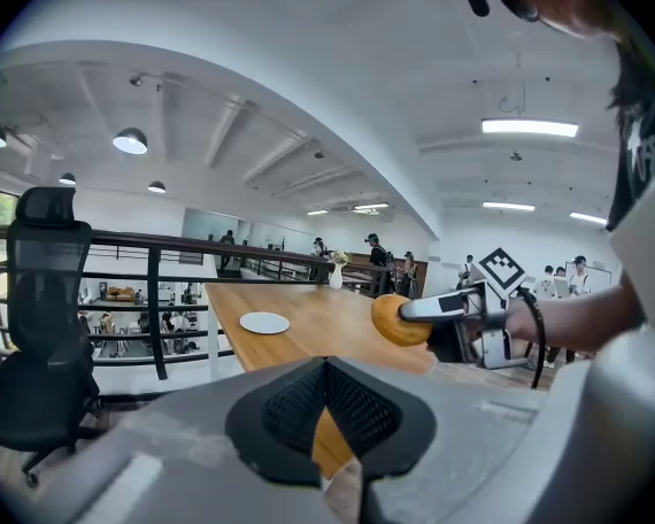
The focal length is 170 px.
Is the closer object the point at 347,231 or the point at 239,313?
the point at 239,313

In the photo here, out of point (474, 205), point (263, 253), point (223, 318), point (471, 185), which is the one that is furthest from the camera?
point (474, 205)

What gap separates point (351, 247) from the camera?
593.7 cm

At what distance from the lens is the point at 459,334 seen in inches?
8.06

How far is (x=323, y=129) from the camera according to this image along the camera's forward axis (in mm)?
1355

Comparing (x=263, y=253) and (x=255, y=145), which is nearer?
(x=263, y=253)

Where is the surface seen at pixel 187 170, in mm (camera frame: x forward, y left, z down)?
(4289, 4459, -3010)

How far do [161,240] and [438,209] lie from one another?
18.143 feet

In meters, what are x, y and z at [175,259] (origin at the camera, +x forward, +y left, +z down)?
(4.580, 5.010, -0.126)

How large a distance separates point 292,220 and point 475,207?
609.9 centimetres

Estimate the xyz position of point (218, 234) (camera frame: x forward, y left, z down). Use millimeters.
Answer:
(5746, 4014, -1029)

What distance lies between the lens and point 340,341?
1.610 feet

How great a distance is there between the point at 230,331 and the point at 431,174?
4727mm

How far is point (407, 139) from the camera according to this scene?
2582mm

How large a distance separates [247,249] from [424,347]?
3.564ft

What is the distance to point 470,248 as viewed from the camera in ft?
13.541

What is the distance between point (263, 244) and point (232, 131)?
12.817 ft

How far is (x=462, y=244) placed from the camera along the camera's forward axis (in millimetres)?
4284

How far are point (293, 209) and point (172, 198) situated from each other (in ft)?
13.994

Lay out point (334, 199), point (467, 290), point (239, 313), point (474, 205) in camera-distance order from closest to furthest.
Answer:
point (467, 290) → point (239, 313) → point (474, 205) → point (334, 199)

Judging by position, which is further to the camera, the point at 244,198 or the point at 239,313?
the point at 244,198

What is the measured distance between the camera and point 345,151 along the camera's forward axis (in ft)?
5.424

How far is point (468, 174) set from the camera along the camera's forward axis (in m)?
3.091
